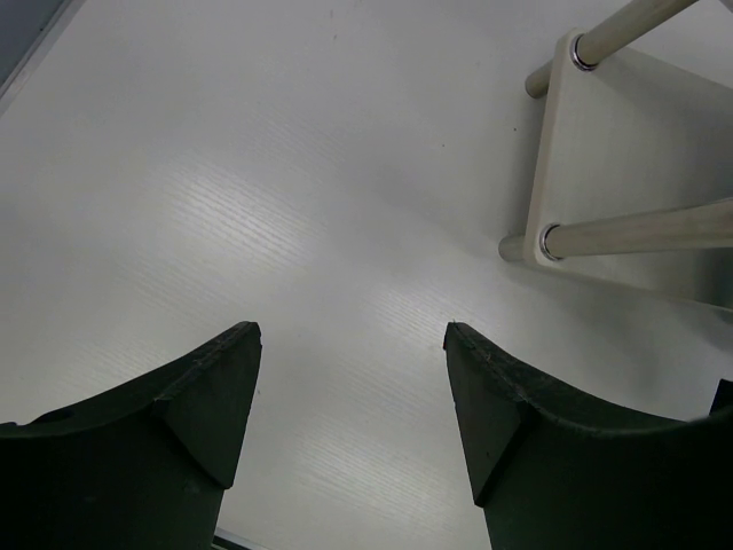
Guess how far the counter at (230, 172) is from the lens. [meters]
0.353 m
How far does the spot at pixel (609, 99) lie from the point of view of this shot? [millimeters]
371 mm
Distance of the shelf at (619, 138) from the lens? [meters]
0.374 m
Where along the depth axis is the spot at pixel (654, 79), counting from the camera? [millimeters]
384 mm
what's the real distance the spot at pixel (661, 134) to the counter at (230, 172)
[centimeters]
36.8 cm
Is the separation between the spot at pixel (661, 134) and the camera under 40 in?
yes
